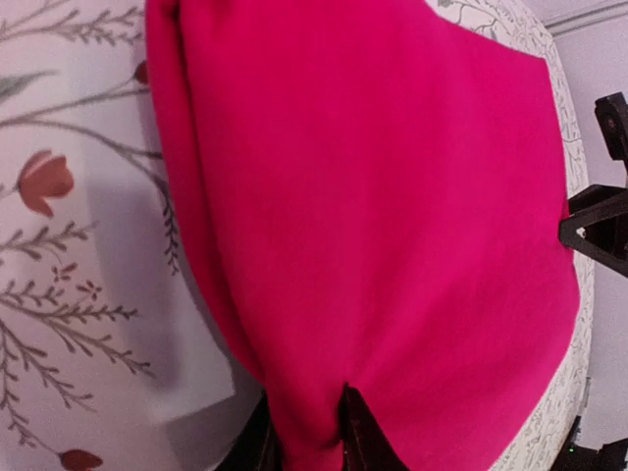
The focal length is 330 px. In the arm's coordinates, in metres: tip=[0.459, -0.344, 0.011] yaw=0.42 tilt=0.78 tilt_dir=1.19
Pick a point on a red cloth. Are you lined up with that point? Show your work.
Red cloth: pixel (363, 151)
Where the gripper would land if lowered vertically: (312, 400)
Offset right in the picture ≈ 0.019 m
Offset up in the picture ≈ 0.079 m
Picture right, in the arm's axes = (cos(yaw), sin(yaw)) = (cos(0.42), sin(0.42)) = (0.913, 0.408)
Picture up, in the arm's axes = (-sin(yaw), cos(yaw)) = (-0.408, 0.913)
Move = offset right × picture right + offset up × picture up = 0.019 × (0.913, 0.408) + 0.079 × (-0.408, 0.913) = (-0.015, 0.080) m
Goal = tip + move = (0.459, -0.344) + (-0.015, 0.080) = (0.444, -0.264) m
Distance to move = √((-0.015)² + 0.080²) = 0.081 m
Lined up (within 0.02 m)? 0.081 ≥ 0.02, so no
